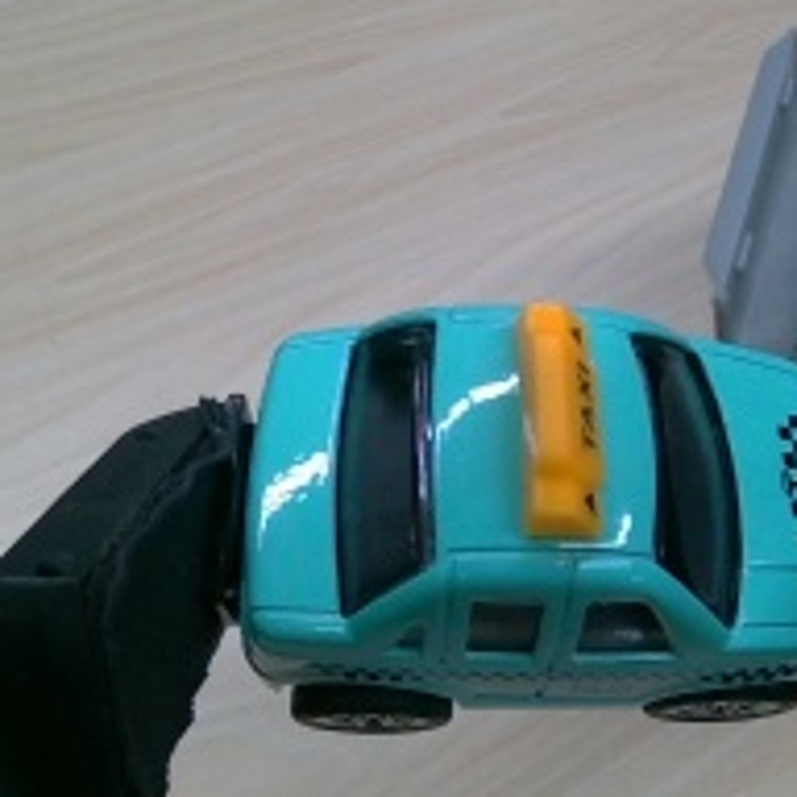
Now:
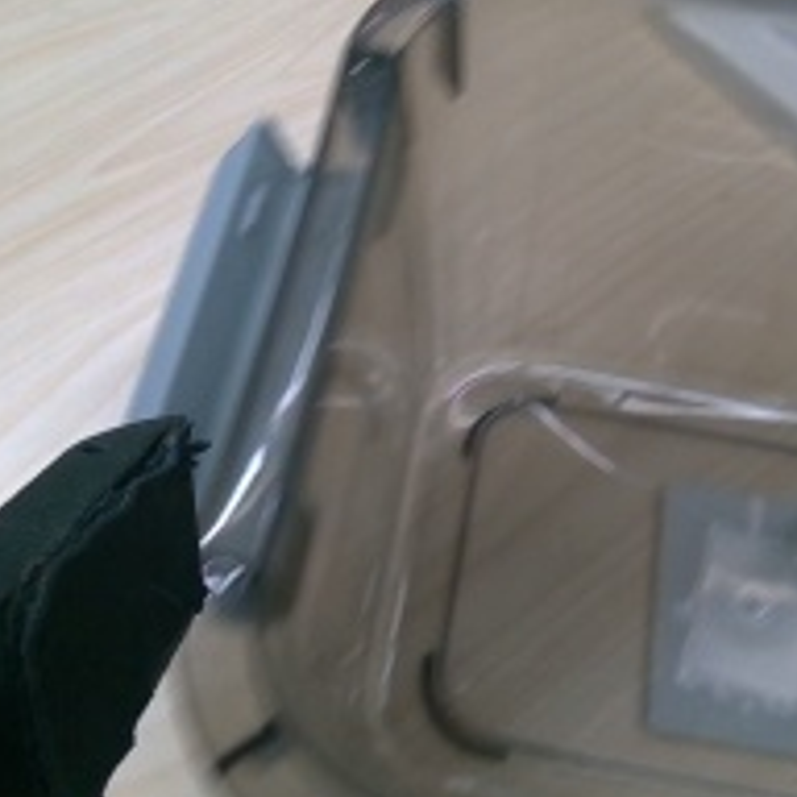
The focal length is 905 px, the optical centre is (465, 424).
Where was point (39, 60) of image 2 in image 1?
[456, 27]
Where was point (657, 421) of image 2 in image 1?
out of view
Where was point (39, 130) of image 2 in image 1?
[457, 79]
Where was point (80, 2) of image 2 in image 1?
out of view
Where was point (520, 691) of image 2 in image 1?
out of view
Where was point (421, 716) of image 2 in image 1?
hidden
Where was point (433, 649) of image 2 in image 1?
hidden
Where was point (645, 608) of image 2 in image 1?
out of view
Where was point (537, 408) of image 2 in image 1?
out of view
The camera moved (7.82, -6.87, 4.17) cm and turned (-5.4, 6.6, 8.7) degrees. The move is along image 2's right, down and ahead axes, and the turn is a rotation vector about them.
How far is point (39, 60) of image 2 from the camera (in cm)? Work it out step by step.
Same point in image 1: (456, 27)
Lens distortion: small
Without the rotation = (456, 27) rotated by (5.4, -6.6, -8.7) degrees = (278, -70)
Parallax in x = 278 - 39 = 239 px
Pixels from centre = 278 - 465 = -187 px
Depth = (focal length × move right - pixels from centre × move ahead) / parallax = (905 × 7.82 - (-187) × 4.17) / 239 = (7077.1 - (-779.79)) / 239 = 7856.89 / 239 = 32.9 cm
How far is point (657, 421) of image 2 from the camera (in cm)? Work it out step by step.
Same point in image 1: out of view, so can't triangulate
Estimated depth ≈ 27.6 cm
